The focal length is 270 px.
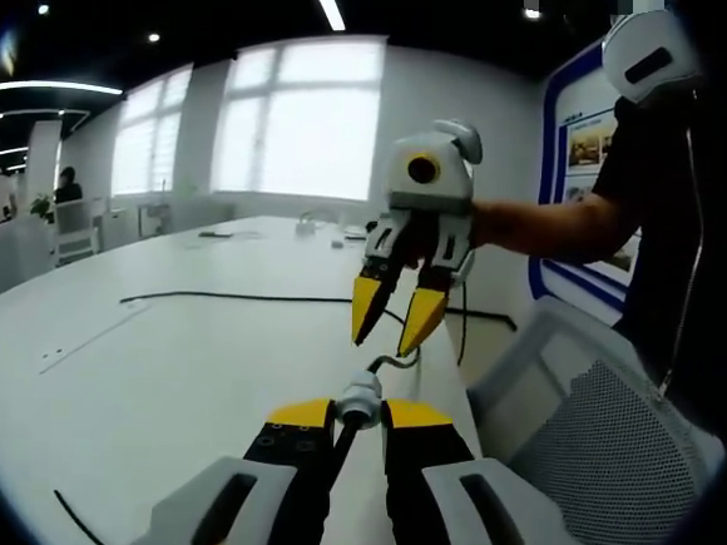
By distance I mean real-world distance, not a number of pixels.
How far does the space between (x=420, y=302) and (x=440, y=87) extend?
98.83 inches

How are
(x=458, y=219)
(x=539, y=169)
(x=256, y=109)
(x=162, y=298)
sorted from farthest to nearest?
(x=256, y=109), (x=539, y=169), (x=162, y=298), (x=458, y=219)

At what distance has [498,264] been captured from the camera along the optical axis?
7.456 feet

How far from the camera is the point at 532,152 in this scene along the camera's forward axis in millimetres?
1873

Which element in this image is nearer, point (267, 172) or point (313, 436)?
point (313, 436)

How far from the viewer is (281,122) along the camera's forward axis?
2.223 m

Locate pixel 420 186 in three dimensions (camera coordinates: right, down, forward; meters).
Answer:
(0.047, -0.072, 0.208)

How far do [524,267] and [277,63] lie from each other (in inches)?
128.62

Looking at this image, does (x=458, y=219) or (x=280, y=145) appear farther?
(x=280, y=145)

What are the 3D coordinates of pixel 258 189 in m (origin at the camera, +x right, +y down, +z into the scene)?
(-1.045, -0.838, 2.429)

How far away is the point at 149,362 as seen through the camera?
0.858ft

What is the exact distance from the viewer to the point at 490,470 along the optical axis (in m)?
0.050

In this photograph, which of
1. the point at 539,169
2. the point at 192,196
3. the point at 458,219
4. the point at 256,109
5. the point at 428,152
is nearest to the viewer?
the point at 428,152

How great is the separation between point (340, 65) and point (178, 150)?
214.6 cm

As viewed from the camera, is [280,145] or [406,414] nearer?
[406,414]

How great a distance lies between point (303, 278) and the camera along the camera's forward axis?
685mm

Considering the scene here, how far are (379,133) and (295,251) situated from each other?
1.680m

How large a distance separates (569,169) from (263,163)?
8.732ft

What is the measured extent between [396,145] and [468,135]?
0.204ft

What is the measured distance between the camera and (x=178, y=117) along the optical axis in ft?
7.566

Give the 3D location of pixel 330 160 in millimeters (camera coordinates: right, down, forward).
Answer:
(-299, -1023, 2265)

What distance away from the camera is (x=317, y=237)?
129.2 centimetres

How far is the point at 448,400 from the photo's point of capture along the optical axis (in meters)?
0.302
